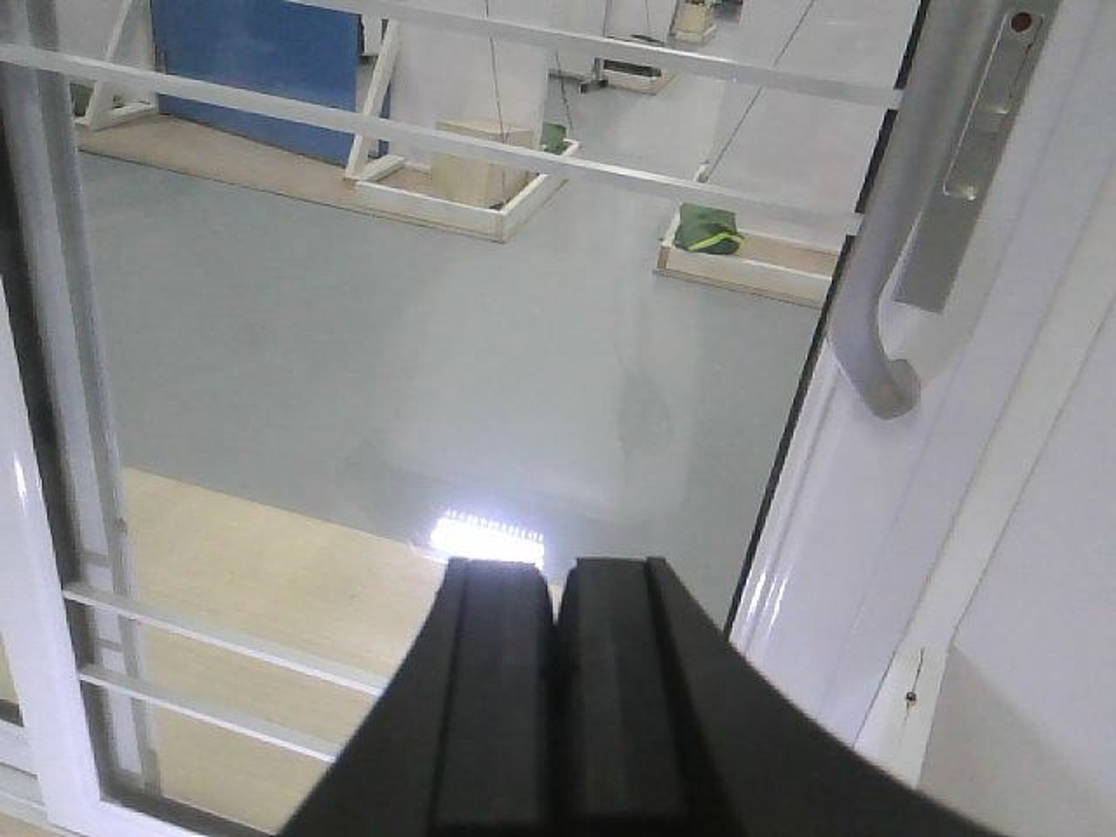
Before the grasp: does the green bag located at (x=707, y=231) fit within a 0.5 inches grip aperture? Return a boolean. false
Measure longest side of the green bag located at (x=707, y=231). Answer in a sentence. In the real world, the longest dimension of the green bag located at (x=707, y=231) is about 1.5 inches.
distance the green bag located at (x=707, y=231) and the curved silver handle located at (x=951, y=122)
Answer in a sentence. In the real scene, the green bag located at (x=707, y=231) and the curved silver handle located at (x=951, y=122) are separated by 5.5 inches, point to point.
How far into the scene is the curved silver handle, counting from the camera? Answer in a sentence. The curved silver handle lies at roughly 15.4 inches from the camera.
